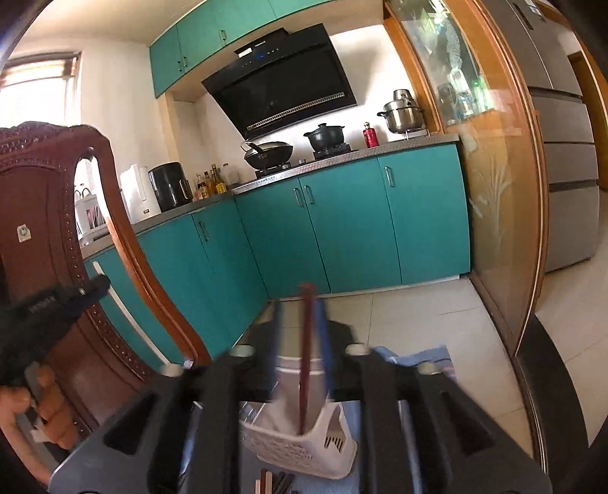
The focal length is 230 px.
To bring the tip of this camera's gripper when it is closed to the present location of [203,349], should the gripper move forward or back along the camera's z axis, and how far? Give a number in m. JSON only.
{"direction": "forward", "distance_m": 0.244}

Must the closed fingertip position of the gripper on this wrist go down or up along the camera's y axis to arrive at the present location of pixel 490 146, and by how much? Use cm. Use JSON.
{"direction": "up", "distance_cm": 40.4}

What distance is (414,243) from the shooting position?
43.54 inches

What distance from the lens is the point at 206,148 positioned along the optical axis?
1769 mm

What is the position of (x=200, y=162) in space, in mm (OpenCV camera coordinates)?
(-816, -700, 1713)

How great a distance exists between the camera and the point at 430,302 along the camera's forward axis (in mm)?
1037

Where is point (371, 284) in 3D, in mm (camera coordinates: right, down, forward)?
(402, 206, 1263)

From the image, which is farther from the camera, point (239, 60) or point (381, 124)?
point (381, 124)

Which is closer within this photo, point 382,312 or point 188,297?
point 188,297

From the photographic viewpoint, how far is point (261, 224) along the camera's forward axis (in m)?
1.32

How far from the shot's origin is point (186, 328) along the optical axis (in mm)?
360

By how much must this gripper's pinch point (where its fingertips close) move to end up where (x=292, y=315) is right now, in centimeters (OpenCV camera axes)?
(-4.6, 35.4, 117.5)

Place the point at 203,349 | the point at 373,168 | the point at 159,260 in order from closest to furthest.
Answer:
the point at 203,349, the point at 159,260, the point at 373,168

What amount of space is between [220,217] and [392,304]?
1.01m

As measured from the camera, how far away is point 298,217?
4.086 feet

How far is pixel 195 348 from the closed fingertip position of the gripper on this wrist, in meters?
0.33

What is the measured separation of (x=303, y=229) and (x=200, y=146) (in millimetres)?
1238

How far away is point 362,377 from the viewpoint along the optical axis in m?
0.06

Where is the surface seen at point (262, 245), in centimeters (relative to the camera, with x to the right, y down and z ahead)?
(-22.0, -1.2, 136.8)

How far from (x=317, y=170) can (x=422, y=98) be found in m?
0.93

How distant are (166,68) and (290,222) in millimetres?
1580

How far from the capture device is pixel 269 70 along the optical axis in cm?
115.8

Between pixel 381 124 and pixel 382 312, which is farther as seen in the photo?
pixel 381 124

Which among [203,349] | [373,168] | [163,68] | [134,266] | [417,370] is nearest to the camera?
[417,370]

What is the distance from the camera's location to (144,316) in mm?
691

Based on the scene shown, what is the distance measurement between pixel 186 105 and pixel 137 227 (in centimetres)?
149.3

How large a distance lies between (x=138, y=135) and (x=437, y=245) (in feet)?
6.44
